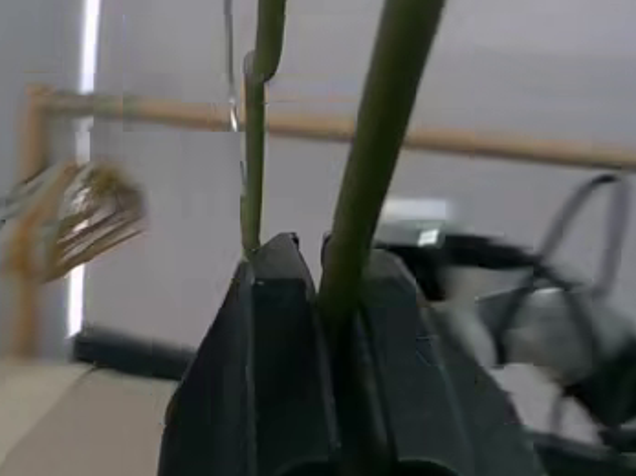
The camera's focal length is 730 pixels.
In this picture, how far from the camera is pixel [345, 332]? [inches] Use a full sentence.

Pixel [345, 332] appears at a camera distance of 2.9 inches.

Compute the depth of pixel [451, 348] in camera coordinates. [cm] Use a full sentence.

The depth of pixel [451, 348] is 7.1 centimeters.

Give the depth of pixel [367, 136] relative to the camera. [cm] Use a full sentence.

Pixel [367, 136] has a depth from the camera of 6.5 centimeters.

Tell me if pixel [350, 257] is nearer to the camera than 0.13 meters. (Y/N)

Y

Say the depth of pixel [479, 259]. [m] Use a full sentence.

The depth of pixel [479, 259] is 0.441 meters.

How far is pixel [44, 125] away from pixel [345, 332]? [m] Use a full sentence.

The distance separating pixel [44, 125] and pixel [345, 332] is roughly 0.798 meters.

